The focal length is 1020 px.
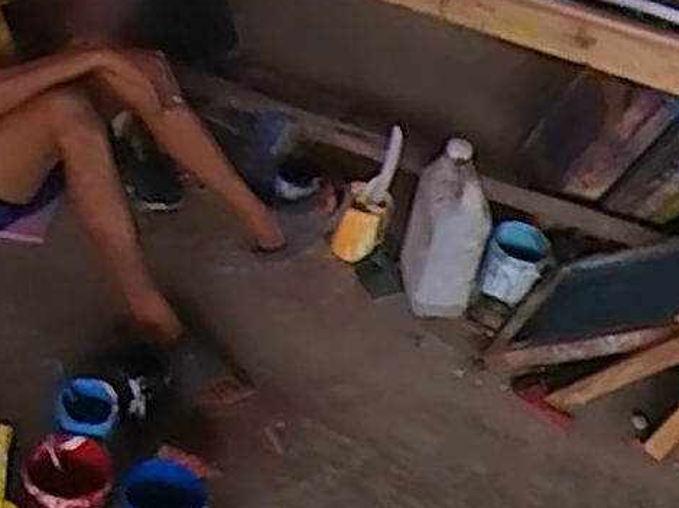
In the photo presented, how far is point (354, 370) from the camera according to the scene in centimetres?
187.8

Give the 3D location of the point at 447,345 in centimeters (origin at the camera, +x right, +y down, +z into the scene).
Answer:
(20.9, 17.9, 197.2)

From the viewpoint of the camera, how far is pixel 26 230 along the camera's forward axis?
75.83 inches

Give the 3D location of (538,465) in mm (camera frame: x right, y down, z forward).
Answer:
(352, 375, 1781)

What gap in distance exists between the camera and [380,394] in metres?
1.841

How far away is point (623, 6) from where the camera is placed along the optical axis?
1.363 m

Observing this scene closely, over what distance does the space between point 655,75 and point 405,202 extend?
77.2 cm

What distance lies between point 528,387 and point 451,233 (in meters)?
0.321

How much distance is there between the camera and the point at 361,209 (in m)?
2.093

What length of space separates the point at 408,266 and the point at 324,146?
36.5cm

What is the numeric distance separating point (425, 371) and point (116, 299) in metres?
0.585

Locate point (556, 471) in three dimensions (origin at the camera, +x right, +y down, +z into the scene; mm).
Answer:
(384, 385, 1776)

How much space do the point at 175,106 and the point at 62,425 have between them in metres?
0.572

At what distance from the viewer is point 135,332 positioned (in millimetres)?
1650

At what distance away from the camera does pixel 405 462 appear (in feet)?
5.714

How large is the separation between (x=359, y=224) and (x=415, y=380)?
14.63 inches

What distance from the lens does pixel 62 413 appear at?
1.563 meters

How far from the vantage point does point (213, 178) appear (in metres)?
1.942
